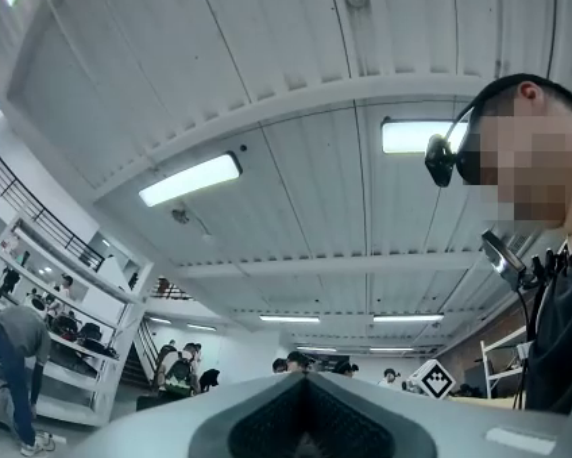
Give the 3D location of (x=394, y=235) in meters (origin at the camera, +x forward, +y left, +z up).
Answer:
(2.108, -1.212, -0.043)

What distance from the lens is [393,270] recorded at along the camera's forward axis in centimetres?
231.8

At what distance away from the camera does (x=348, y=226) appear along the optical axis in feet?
7.110

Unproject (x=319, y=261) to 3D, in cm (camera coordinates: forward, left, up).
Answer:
(265.4, -43.8, -42.5)

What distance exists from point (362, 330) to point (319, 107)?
15.363 ft

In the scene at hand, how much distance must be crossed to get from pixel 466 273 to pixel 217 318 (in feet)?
17.109

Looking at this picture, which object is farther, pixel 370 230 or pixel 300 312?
pixel 300 312

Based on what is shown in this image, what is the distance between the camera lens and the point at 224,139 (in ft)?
5.628

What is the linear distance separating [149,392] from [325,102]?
267.84 inches

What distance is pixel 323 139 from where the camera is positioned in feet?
5.145

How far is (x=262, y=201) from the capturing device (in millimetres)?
2161

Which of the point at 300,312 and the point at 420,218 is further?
the point at 300,312

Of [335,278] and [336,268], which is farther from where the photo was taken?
[335,278]

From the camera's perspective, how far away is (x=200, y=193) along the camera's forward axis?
7.298ft

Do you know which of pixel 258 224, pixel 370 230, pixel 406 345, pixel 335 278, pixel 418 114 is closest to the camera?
pixel 418 114

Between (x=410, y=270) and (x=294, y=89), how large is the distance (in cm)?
229.7

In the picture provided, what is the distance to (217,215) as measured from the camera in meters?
2.438

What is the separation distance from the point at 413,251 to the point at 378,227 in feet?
2.120

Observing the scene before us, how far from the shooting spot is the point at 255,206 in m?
2.221

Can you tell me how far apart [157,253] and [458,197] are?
4.235 metres

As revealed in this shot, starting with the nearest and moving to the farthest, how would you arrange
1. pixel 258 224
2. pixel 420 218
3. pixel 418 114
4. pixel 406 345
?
pixel 418 114, pixel 420 218, pixel 258 224, pixel 406 345

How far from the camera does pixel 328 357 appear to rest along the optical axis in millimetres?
4846

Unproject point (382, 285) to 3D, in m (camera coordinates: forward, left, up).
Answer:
(2.884, -1.514, -0.855)
